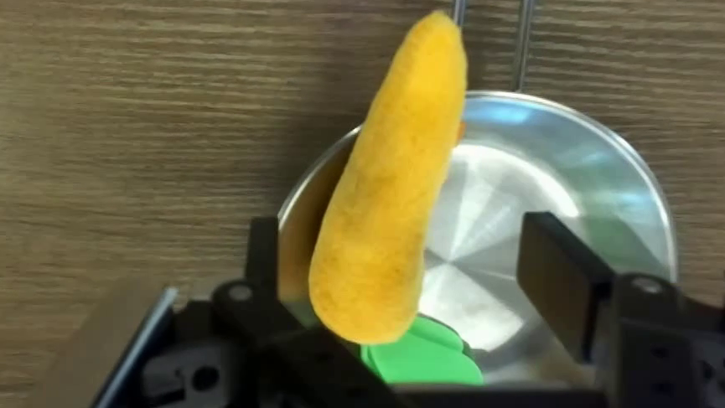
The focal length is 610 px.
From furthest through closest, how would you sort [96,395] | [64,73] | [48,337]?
[48,337]
[64,73]
[96,395]

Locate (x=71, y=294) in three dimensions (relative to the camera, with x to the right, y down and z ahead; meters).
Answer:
(-0.118, 0.037, 0.242)

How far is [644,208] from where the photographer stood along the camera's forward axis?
208mm

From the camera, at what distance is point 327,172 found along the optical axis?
0.655ft

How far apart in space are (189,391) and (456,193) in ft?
0.44

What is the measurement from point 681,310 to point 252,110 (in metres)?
0.15

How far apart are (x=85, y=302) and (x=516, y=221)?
0.17 metres

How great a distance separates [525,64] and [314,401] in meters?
0.16

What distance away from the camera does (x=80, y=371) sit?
94mm

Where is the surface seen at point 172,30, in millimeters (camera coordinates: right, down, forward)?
(-65, -60, 204)

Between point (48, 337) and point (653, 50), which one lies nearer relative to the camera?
point (653, 50)

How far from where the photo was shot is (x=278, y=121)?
218 mm

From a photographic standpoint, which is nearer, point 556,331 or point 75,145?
point 556,331

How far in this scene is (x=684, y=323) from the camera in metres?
0.12

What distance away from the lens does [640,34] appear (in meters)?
0.21

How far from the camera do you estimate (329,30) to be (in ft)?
0.67

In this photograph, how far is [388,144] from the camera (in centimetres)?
17.5

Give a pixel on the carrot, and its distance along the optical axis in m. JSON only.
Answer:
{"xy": [390, 183], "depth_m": 0.175}
